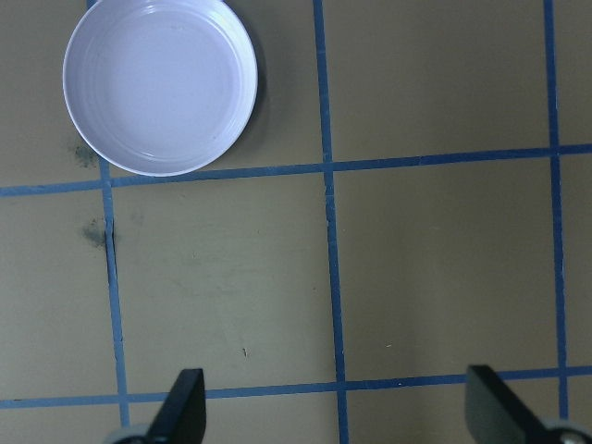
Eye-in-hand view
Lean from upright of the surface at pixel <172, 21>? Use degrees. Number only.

81

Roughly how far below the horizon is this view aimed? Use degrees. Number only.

87

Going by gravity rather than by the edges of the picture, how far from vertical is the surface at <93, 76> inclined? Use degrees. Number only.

63

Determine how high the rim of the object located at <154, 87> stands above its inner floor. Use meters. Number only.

0.023

